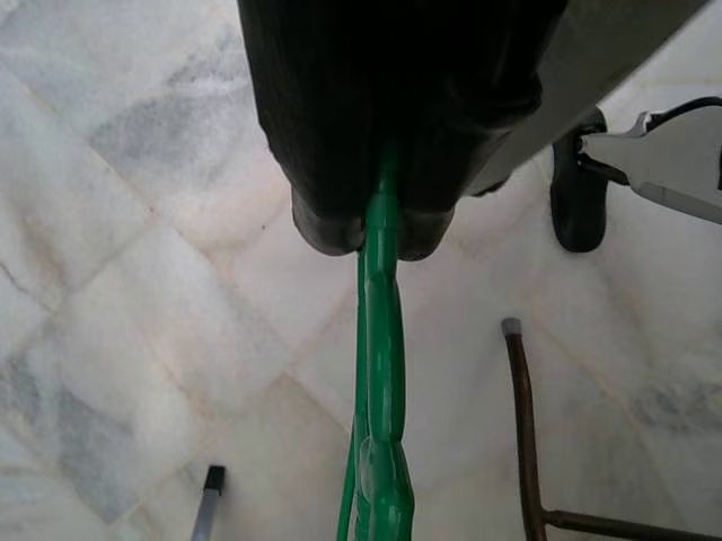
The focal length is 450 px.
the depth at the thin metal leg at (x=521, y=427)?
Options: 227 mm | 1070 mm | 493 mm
493 mm
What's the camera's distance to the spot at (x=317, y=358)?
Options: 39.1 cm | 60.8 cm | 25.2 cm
60.8 cm
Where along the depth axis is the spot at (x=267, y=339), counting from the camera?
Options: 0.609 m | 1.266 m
0.609 m
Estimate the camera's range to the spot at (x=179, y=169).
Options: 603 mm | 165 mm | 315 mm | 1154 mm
603 mm
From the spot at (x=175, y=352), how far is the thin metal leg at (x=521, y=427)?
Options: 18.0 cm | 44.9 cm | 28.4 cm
44.9 cm
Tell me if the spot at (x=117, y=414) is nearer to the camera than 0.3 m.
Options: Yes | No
No
